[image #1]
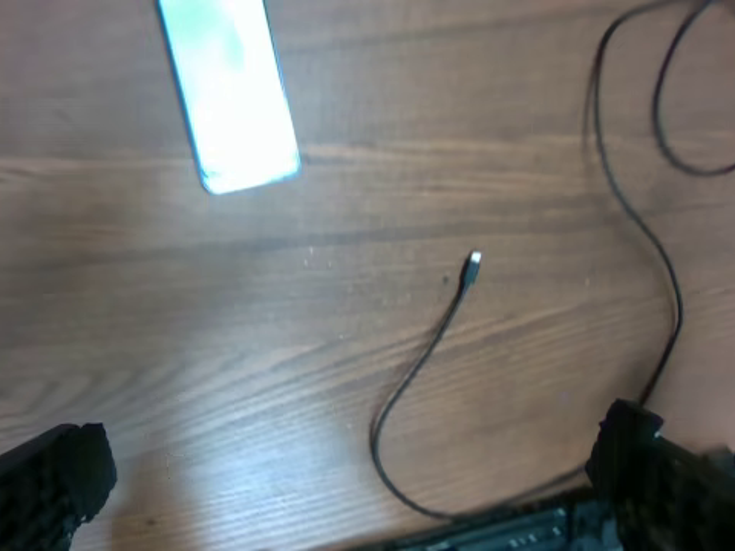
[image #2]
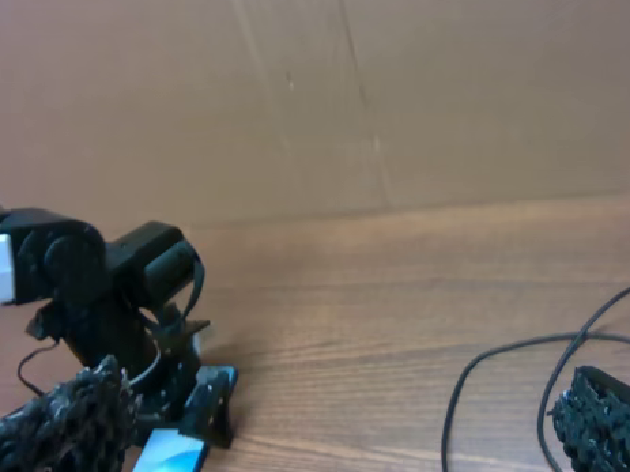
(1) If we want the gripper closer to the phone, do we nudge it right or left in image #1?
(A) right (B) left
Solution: B
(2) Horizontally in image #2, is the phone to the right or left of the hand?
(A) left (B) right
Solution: A
